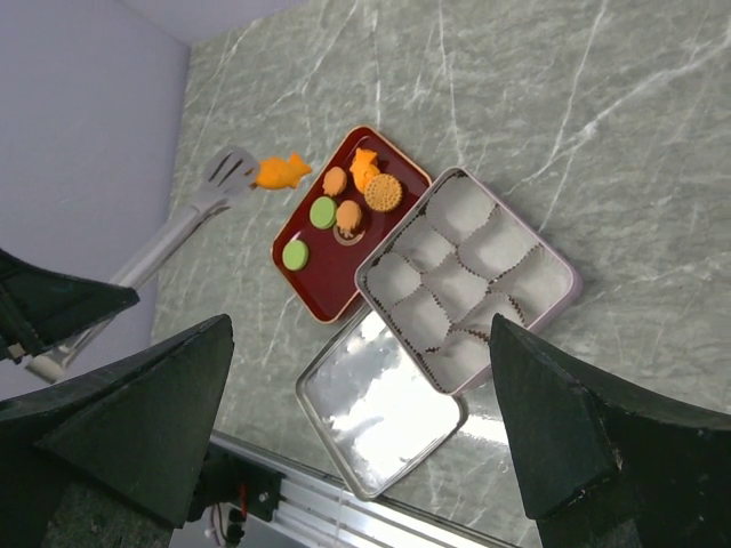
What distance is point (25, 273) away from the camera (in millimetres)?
333

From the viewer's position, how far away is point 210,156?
31.78 inches

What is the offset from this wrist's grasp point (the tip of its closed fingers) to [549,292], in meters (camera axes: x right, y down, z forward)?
(0.184, 0.003, 0.306)

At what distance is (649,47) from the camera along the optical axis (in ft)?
1.44

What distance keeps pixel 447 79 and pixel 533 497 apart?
544mm

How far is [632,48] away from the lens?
1.469ft

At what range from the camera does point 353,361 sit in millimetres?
587

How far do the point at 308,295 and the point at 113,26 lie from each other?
0.61 m

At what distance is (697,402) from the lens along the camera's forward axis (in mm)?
386

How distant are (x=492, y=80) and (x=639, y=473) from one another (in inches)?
21.18

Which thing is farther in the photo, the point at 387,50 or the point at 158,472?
the point at 387,50

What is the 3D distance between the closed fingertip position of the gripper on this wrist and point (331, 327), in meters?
0.47

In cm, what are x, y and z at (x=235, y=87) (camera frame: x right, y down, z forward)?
(-24.5, -32.6, 79.0)

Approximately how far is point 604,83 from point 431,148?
0.655 feet

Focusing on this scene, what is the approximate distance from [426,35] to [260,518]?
2.298ft

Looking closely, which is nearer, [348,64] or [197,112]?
[348,64]

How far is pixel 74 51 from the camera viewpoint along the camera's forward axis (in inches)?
29.02

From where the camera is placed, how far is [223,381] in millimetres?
141

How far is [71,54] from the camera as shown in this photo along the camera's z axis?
2.403 ft

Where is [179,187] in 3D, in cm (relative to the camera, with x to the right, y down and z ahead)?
(-36.9, -15.9, 85.0)

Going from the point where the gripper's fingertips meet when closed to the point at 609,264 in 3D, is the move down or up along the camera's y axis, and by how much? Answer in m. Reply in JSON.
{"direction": "up", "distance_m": 0.026}

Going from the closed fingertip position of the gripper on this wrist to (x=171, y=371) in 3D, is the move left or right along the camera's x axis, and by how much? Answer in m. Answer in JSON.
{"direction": "left", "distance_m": 0.043}

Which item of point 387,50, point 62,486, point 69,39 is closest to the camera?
point 62,486

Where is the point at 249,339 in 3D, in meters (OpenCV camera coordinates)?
(-0.194, 0.106, 0.699)

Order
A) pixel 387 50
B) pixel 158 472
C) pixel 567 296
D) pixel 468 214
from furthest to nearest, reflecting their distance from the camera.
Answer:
pixel 387 50
pixel 468 214
pixel 567 296
pixel 158 472

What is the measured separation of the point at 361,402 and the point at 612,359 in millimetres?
297
